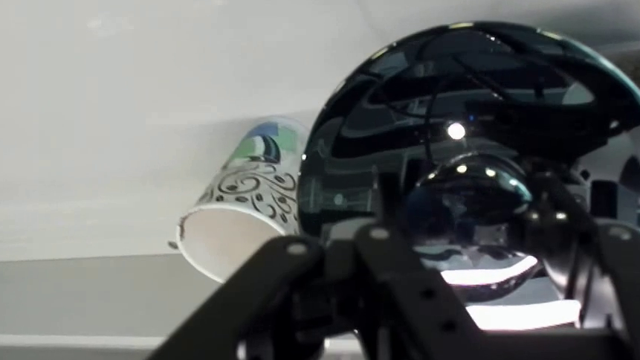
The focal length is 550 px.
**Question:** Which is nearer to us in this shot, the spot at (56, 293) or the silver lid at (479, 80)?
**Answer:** the silver lid at (479, 80)

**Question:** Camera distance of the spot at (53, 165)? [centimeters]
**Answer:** 55.1 cm

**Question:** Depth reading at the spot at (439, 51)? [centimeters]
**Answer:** 17.4 cm

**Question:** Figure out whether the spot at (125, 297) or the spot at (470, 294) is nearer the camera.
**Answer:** the spot at (470, 294)

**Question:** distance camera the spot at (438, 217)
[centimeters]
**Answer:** 16.7 cm

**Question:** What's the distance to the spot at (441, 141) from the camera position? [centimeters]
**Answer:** 17.6 cm

